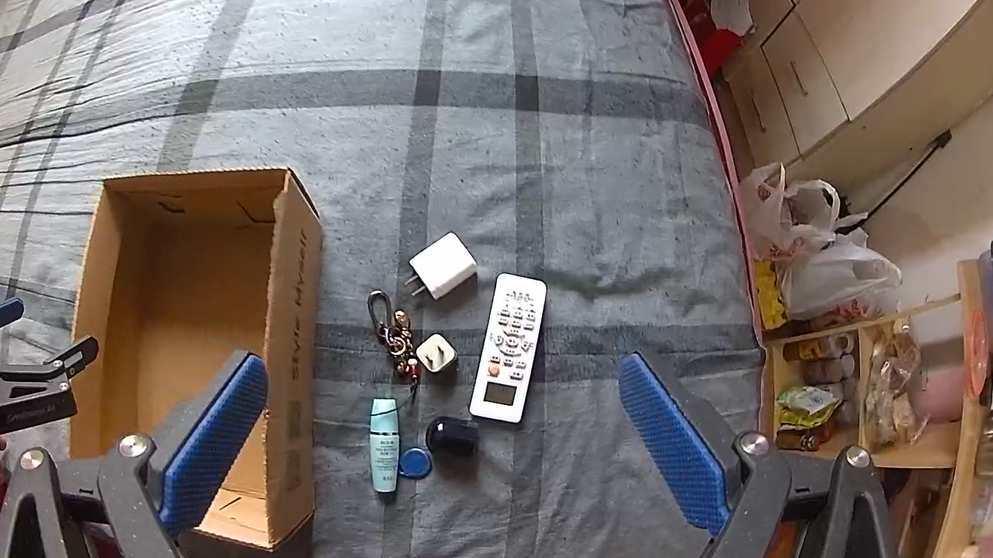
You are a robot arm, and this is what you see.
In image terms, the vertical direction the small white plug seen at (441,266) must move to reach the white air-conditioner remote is down.
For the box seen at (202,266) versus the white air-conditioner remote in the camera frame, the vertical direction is up.
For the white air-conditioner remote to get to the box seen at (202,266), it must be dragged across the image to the left.
